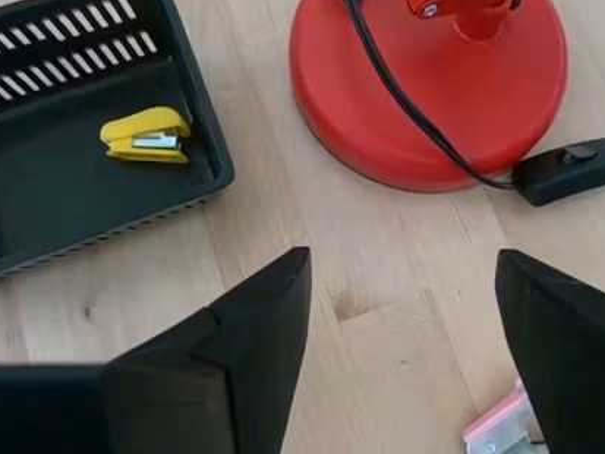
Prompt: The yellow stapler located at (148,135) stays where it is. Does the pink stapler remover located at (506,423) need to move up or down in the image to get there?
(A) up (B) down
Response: A

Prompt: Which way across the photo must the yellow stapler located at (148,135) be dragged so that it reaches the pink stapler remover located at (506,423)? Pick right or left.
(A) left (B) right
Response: B

